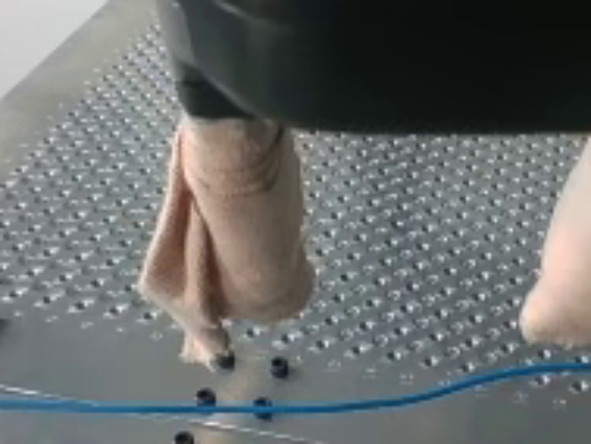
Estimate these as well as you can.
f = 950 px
Query: Find the distance between pixel (333, 401) and the camera. Reply in plain English.
Result: Measured from the camera, pixel (333, 401) is 0.485 metres away.
Query: Pixel (10, 73) to pixel (448, 326), how far? Reply in plain English.
Result: The straight-line distance between pixel (10, 73) and pixel (448, 326) is 1.503 metres.
Query: in the picture how much farther away pixel (10, 73) is than pixel (57, 157)
Reply in plain English.
Result: The additional distance from the camera to pixel (10, 73), beyond pixel (57, 157), is 1.177 metres.
Query: Seen from the camera, which is farther off, pixel (448, 326) or pixel (20, 29)? Reply in plain English.
Result: In terms of distance to the camera, between pixel (448, 326) and pixel (20, 29) the larger belongs to pixel (20, 29).
Query: Check: pixel (439, 326) nearer than 1 metre to camera? Answer yes or no.
Result: yes
Query: How far away from the viewer does pixel (23, 51) sit? Reply in plain English.
Result: Measured from the camera, pixel (23, 51) is 1.819 metres away.
Query: Roughly how far is pixel (57, 157) from pixel (333, 401) in the actual scene? Reply in plain English.
Result: A string stretched from pixel (57, 157) to pixel (333, 401) would measure 0.300 metres.
